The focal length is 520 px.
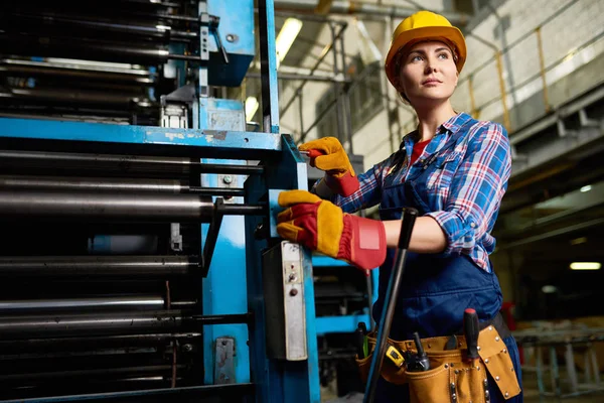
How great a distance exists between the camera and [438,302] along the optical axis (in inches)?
53.8

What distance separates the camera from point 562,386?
6008 mm

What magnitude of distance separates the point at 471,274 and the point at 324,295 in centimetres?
242

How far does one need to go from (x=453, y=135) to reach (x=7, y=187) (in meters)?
1.17

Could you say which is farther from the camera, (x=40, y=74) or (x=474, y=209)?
(x=40, y=74)

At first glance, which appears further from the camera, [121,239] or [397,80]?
[121,239]

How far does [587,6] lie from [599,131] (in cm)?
184

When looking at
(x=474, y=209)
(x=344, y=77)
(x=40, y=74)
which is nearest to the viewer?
(x=474, y=209)

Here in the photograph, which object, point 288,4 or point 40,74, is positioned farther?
point 288,4

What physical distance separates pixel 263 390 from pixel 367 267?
1.83ft

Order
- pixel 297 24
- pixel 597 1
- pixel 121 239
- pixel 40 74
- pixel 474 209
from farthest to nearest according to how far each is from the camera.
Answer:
pixel 297 24, pixel 597 1, pixel 40 74, pixel 121 239, pixel 474 209

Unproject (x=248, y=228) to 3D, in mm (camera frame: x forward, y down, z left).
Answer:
(1601, 82, 166)

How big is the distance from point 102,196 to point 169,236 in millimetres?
1013

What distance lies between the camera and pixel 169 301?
1855 millimetres

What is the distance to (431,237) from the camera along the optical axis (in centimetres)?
121

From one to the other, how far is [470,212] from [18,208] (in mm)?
1050

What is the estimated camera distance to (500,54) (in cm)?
729

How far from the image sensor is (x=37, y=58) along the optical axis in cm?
350

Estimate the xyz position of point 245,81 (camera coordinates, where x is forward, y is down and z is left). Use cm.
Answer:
(267, -62, 29)

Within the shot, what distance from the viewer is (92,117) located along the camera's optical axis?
2.74 metres

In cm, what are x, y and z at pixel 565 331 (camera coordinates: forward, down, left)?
(557, 139, -281)

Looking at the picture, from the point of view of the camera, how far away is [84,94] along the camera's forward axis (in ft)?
8.66

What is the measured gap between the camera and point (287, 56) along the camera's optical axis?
37.7ft
